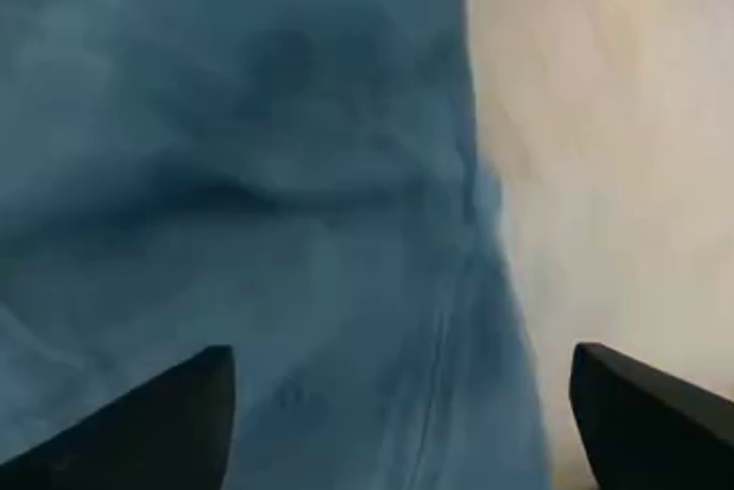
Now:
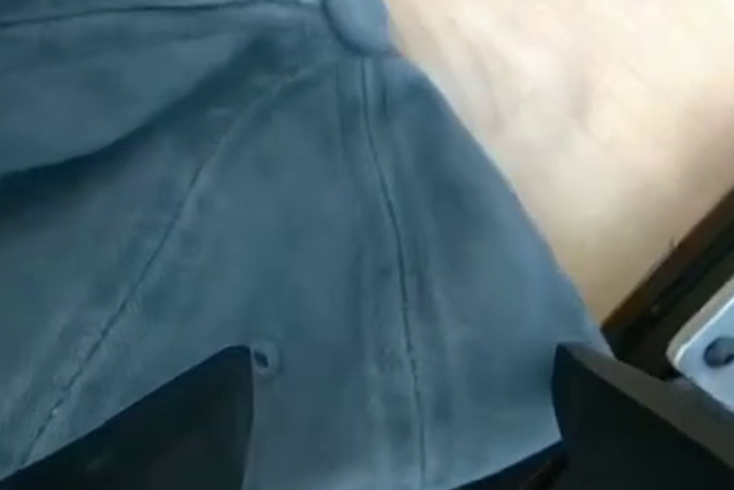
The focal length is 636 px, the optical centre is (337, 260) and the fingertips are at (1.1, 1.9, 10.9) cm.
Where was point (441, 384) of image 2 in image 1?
[438, 466]
